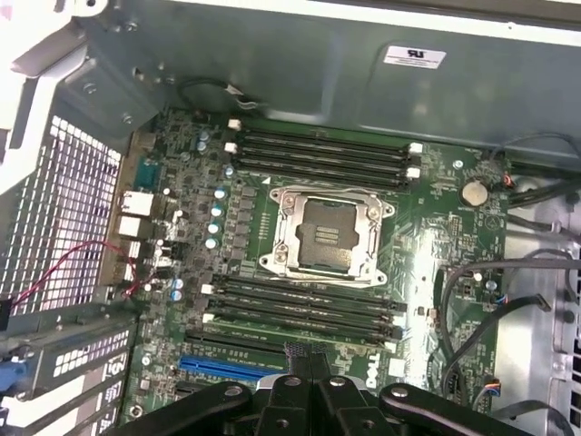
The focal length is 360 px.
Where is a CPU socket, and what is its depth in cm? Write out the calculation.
Location: (328, 235)
Opposite edges: (276, 230), (378, 240)
Span in the image = √((378 - 276)² + (240 - 230)²) = 102 px
Physical span ≈ 8.3 cm
Distance from the camera = focal length · physical span / span in the image = 360 · 8.3 / 102 = 29.3 cm
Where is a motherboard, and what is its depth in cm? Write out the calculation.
Location: (270, 233)
Opposite edges: (138, 266), (493, 259)
Span in the image = √((493 - 138)² + (266 - 259)²) = 355 px
Physical span ≈ 28.9 cm
Distance from the camera = focal length · physical span / span in the image = 360 · 28.9 / 355 = 29.3 cm
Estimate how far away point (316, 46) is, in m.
0.197
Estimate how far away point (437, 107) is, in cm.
24.6
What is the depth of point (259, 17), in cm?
17.4
